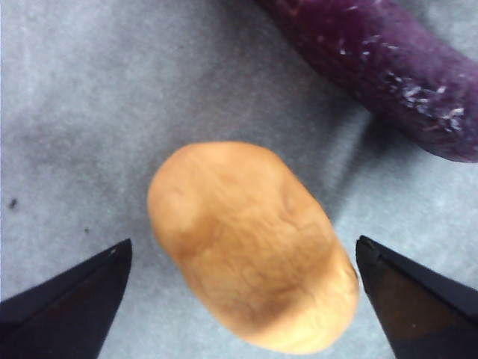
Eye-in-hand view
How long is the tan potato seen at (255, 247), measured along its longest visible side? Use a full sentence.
At its longest, the tan potato seen at (255, 247) measures roughly 3.5in.
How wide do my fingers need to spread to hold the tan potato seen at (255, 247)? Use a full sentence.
In reality, the tan potato seen at (255, 247) is 2.0in wide.
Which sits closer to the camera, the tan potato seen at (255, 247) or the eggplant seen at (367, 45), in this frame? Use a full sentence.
Of the tan potato seen at (255, 247) and the eggplant seen at (367, 45), the one in front from the camera's view is the tan potato.
